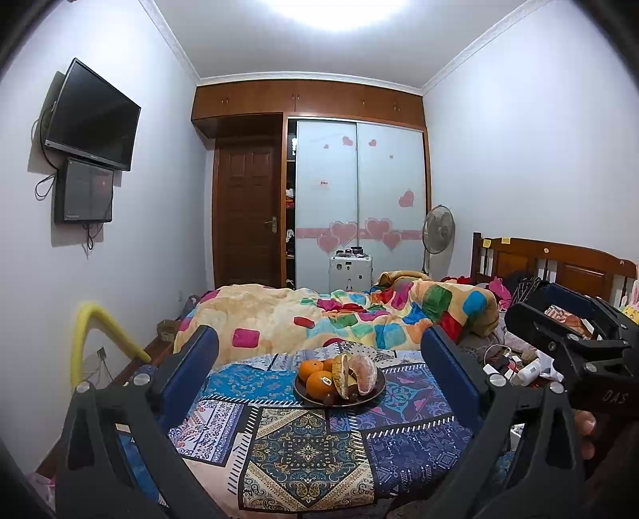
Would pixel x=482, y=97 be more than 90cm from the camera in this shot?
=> Yes
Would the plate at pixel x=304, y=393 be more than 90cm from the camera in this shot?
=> No
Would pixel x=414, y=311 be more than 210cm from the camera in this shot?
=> No
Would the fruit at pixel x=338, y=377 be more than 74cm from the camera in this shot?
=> No
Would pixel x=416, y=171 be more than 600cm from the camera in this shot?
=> No
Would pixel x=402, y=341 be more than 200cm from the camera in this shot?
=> No
